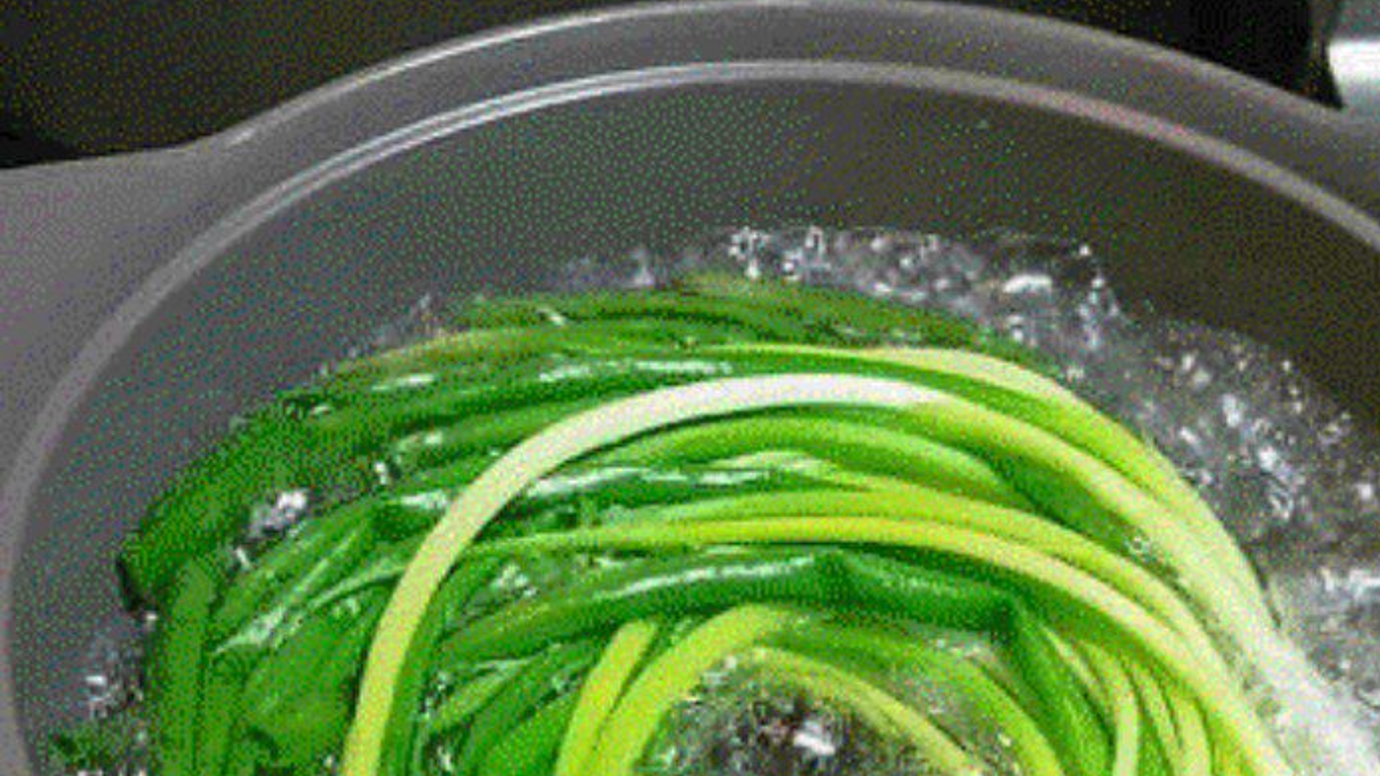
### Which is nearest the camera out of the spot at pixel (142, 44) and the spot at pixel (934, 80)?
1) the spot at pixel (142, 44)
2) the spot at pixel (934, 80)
2

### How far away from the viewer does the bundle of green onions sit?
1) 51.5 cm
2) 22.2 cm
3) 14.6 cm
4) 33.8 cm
1

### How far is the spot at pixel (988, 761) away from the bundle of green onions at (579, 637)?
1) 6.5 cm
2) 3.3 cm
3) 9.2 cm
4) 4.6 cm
1

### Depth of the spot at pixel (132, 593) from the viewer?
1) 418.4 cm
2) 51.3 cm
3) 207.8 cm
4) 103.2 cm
2

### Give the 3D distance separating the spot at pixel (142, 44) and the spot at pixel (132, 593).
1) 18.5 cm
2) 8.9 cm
1

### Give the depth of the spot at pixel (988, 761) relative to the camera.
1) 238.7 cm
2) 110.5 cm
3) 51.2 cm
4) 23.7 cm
3

